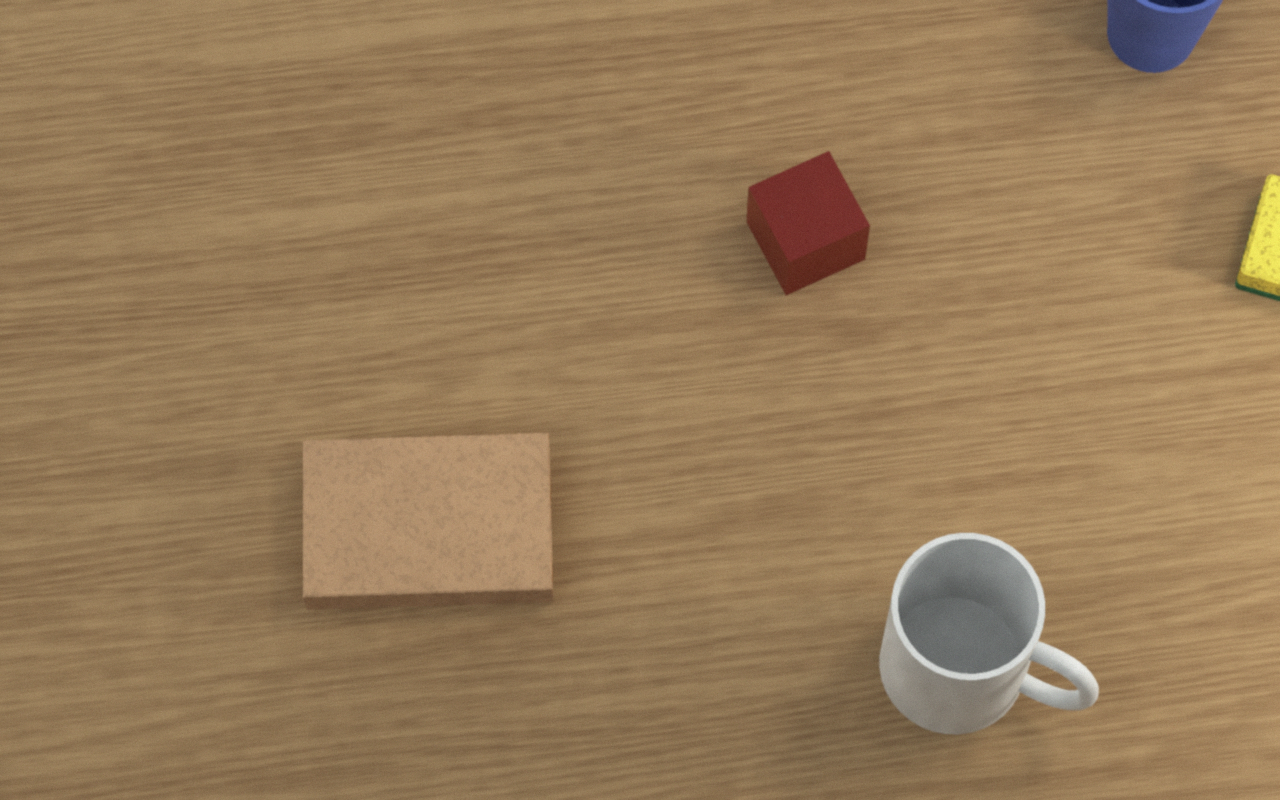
How far from the camera would you say the box seen at [427, 521] is? -> approx. 1.86 metres
The surface at [267, 537] is how far from the camera? -> approx. 1.88 metres
What's the straight distance from the surface at [124, 754] over to the mug seen at [971, 630]? -> approx. 0.43 metres
Is the surface at [124, 754] less than 0.83 metres from the camera? -> no
how far the box seen at [427, 521] from the cube seen at [807, 223] -> approx. 0.25 metres
How much distance separates the camera from the mug seen at [971, 630]? -> approx. 1.86 metres
Let me know the depth of the cube seen at [807, 223]. -> approx. 1.89 metres
